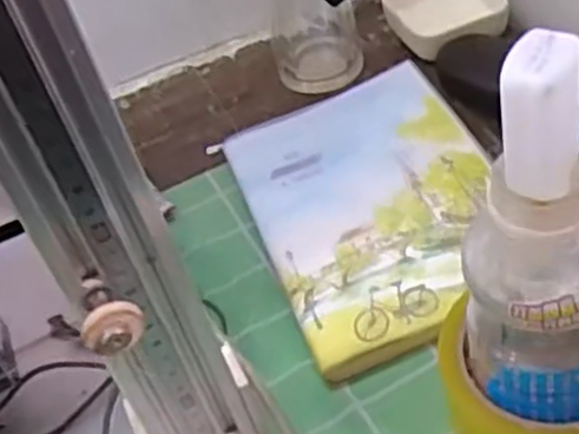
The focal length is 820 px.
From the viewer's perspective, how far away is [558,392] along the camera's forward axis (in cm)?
32.5

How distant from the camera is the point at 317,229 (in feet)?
1.591

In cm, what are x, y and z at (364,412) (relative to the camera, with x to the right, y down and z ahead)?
(3.9, 9.5, 41.3)

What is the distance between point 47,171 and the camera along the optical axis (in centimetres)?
26.6

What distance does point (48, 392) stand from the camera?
438 mm

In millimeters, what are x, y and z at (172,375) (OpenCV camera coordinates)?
(-44, 61, 340)

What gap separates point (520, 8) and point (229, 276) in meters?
0.309

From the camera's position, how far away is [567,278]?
0.292m

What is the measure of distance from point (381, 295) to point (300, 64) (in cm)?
24.7

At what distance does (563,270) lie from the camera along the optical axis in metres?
0.293

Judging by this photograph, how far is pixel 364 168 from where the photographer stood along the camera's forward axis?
50.7cm

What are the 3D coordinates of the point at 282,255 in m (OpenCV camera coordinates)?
(-0.002, 0.021, 0.481)

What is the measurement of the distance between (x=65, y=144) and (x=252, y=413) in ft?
0.541

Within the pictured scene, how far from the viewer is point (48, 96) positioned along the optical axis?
24.7cm

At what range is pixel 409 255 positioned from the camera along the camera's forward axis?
1.490ft
